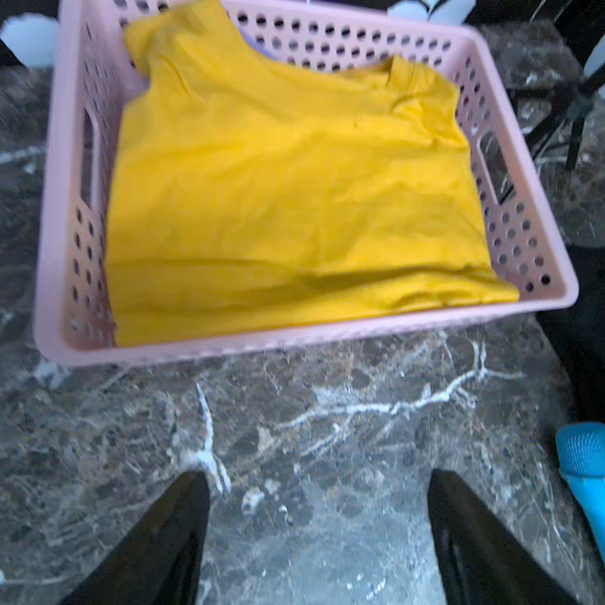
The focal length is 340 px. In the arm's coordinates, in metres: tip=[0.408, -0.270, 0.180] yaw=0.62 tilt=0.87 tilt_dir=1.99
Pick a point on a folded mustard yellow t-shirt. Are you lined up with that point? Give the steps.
Folded mustard yellow t-shirt: at (292, 198)
Spot straight below the gripper: (264, 458)
Error right in the picture ≈ 0.006 m
Error up in the picture ≈ 0.167 m
Picture right, in the arm's axes = (cos(yaw), sin(yaw)) = (cos(0.62), sin(0.62)) = (0.814, 0.581)
Picture up, in the arm's axes = (-sin(yaw), cos(yaw)) = (-0.581, 0.814)
Move = error right × picture right + error up × picture up = 0.006 × (0.814, 0.581) + 0.167 × (-0.581, 0.814) = (-0.092, 0.139) m
New position = tip + move = (0.408, -0.270) + (-0.092, 0.139) = (0.316, -0.131) m
Length of the move = √((-0.092)² + 0.139²) = 0.167 m
Lined up (within 0.02 m)? 0.167 ≥ 0.02, so no
